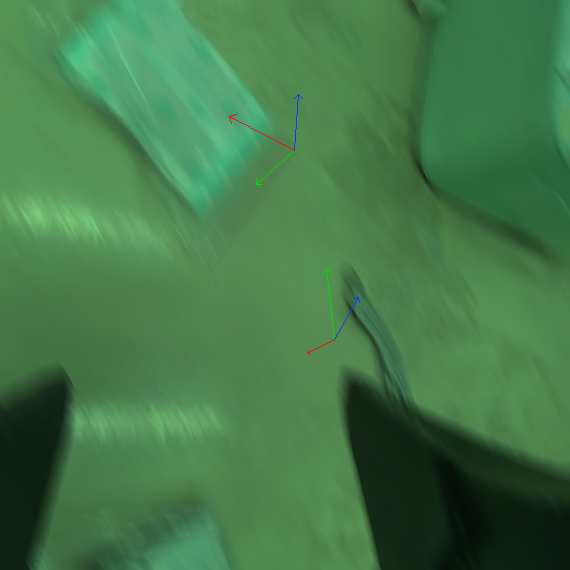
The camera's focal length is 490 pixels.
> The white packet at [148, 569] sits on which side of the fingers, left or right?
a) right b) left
b
